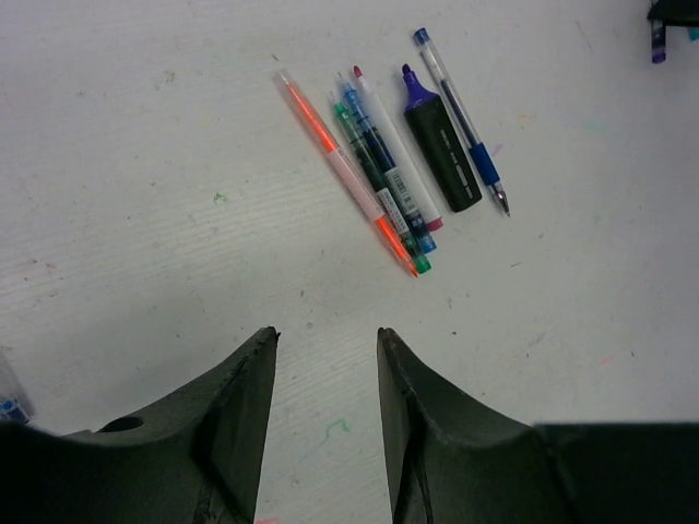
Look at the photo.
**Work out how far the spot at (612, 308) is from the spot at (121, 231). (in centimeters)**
It comes to 35.4 cm.

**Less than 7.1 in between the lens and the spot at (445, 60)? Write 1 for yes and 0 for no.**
0

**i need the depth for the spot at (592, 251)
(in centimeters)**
It's about 33.7 cm away.

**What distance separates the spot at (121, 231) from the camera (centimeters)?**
Its depth is about 21.1 cm.

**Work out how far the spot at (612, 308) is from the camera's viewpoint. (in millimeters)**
Close to 343 mm.

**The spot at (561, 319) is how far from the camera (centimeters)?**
Close to 32.1 cm.

